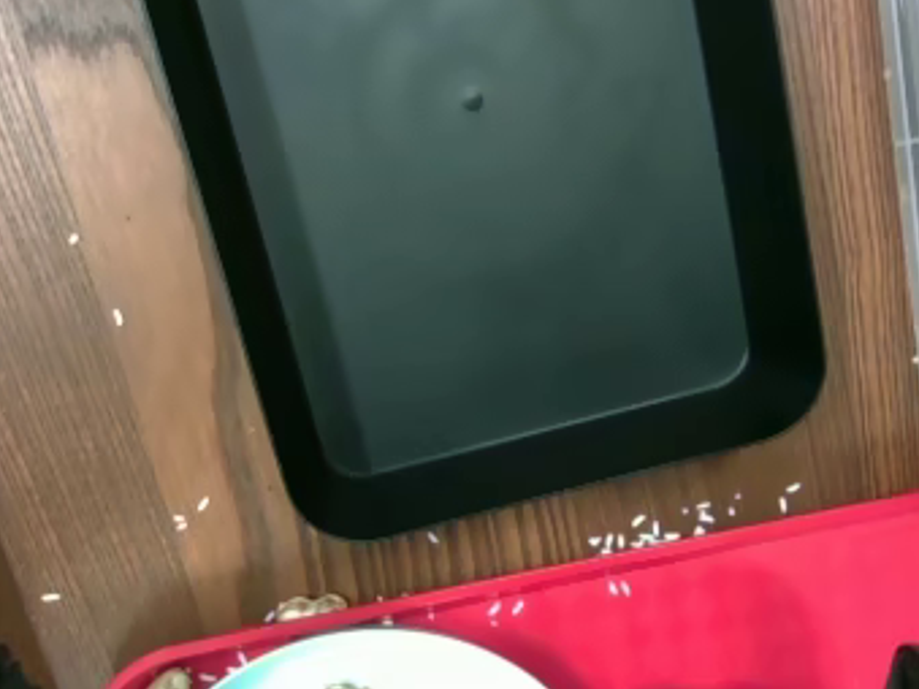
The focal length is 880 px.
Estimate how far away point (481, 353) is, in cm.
33.0
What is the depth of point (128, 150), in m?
0.306
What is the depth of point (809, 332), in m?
0.331
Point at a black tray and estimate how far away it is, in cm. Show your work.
Pixel: (459, 193)
Edges: (210, 224), (780, 78)
Size in the image = √((780 − 210)² + (224 − 78)²) = 588 px
True size ≈ 20.8 cm
Depth = focal length × true size / size in the image = 880 × 20.8 / 588 = 31.1 cm
